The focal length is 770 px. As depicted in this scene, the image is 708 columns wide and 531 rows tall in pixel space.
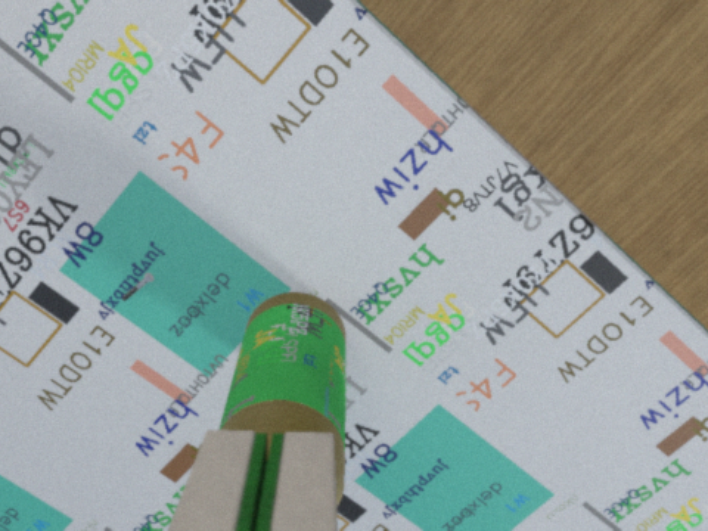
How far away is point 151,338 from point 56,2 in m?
0.18

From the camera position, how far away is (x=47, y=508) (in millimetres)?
482

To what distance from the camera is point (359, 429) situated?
46.0 centimetres

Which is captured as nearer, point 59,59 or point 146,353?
point 59,59

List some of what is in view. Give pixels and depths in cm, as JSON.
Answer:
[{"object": "bolt", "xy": [137, 286], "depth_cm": 41.8}, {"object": "bottle", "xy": [291, 373], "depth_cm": 34.5}]

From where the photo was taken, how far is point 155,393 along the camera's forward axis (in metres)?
0.45

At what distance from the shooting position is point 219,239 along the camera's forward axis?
411 millimetres

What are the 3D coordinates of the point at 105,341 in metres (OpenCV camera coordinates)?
(-0.141, 0.043, 0.435)

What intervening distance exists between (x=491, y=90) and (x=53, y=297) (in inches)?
40.71

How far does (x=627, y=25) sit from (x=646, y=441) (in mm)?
1001

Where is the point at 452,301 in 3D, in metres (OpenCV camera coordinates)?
(0.055, 0.020, 0.427)

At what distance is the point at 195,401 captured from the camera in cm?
45.2

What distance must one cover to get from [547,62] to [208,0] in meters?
1.04

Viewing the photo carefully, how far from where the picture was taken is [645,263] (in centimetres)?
145.0

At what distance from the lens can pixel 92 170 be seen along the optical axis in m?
0.40

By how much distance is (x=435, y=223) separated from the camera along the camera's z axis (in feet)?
1.34
